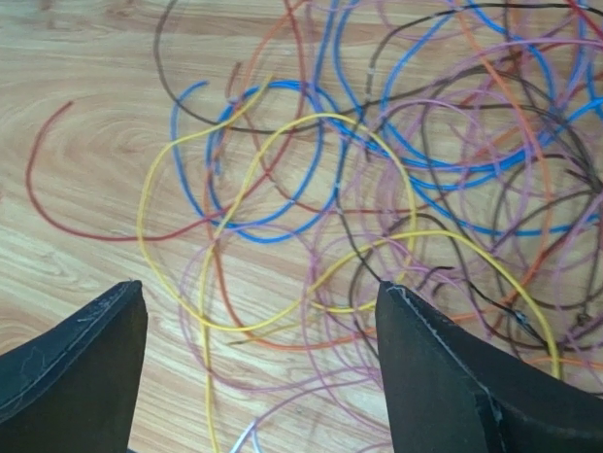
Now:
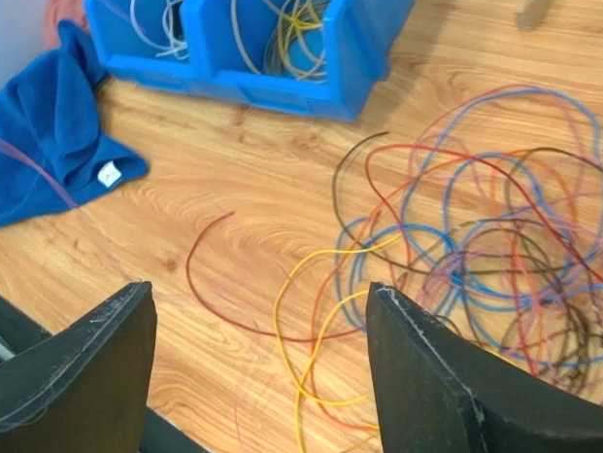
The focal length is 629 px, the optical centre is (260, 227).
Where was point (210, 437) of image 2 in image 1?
hidden
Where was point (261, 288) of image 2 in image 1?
[94, 199]
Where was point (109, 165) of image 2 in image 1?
out of view
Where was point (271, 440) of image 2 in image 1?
hidden
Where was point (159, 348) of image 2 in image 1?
out of view
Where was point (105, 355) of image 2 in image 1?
on the gripper
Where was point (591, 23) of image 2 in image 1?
out of view
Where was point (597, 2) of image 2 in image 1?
out of view
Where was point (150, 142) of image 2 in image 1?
out of view
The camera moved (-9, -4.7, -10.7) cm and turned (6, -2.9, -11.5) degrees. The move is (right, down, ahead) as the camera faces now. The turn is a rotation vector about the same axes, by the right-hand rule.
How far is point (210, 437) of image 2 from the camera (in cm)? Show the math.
In image 1: hidden, so can't triangulate
Depth by eye ≈ 50.0 cm
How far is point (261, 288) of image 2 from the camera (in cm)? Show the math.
In image 1: (94, 199)
Lens distortion: small
Without the rotation = (94, 199) rotated by (-6, 2.9, 11.5) degrees = (130, 235)
Disparity in x = 130 - 261 = -131 px
Pixels from centre = 130 - 260 = -130 px
Depth = (focal length * move right - pixels from centre * move ahead) / disparity = (629 * (-9) - (-130) * (-10.7)) / (-131) = (-5661 - 1391) / (-131) = -7052 / (-131) = 53.8 cm
